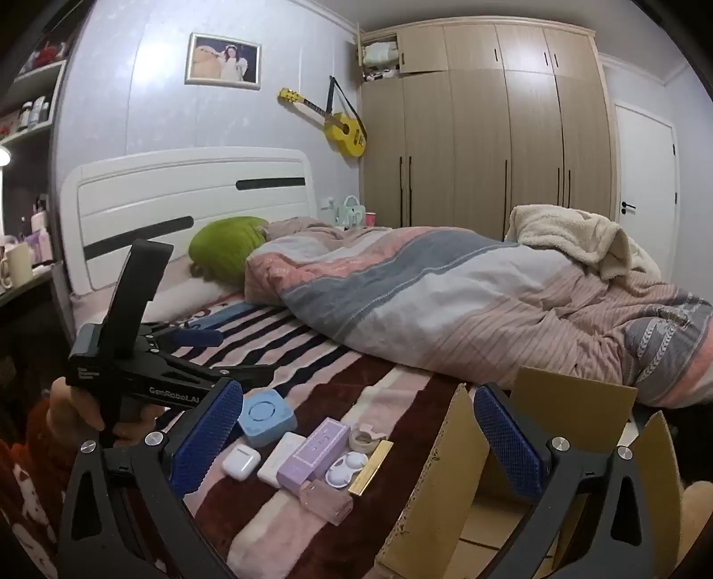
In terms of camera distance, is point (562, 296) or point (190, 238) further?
point (190, 238)

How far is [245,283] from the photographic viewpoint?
808 mm

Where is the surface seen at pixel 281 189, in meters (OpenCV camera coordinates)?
(-0.429, -0.674, 1.475)

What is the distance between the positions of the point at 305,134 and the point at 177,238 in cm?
119.9

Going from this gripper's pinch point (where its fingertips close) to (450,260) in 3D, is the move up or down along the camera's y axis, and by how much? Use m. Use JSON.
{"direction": "up", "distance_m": 0.135}

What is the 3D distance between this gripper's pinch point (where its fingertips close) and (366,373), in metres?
0.38

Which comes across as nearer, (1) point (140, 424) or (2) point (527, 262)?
(1) point (140, 424)

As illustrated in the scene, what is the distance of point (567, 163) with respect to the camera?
4.312ft

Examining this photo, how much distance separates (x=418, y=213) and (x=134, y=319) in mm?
2235

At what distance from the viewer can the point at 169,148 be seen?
93.1 cm

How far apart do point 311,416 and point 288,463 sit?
111 mm

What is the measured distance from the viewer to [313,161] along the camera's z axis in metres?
1.78

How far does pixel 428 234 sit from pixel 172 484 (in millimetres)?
760

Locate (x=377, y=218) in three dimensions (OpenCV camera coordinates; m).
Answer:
(0.200, -0.759, 2.343)

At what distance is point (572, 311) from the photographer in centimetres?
49.5

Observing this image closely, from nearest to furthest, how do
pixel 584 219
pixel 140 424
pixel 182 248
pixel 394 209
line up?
pixel 140 424 < pixel 584 219 < pixel 182 248 < pixel 394 209

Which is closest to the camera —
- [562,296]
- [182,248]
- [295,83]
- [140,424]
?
[140,424]

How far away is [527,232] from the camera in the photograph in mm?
662

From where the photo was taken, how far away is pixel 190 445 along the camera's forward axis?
0.07m

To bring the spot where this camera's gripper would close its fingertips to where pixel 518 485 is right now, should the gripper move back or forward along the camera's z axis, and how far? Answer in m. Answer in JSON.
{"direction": "back", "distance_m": 0.064}

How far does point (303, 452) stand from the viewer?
0.30 meters

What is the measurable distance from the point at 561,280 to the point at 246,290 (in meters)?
0.88

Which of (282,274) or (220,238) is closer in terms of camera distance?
(282,274)

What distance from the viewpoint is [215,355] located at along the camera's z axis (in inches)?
21.82

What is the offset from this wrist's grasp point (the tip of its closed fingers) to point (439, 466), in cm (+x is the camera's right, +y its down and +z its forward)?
(5.1, 6.4, 1.4)

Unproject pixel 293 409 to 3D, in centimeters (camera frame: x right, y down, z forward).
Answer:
(-9.7, 16.9, 40.8)

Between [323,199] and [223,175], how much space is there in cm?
92.3
